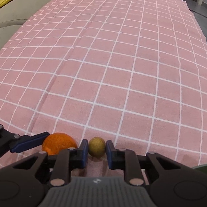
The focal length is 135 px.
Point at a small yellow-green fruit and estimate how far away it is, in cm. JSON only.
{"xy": [96, 146], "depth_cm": 14.6}
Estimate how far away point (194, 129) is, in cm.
17.6
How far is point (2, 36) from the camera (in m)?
0.38
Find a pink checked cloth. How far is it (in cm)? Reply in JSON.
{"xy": [117, 71], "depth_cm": 22.9}
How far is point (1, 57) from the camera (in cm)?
30.0
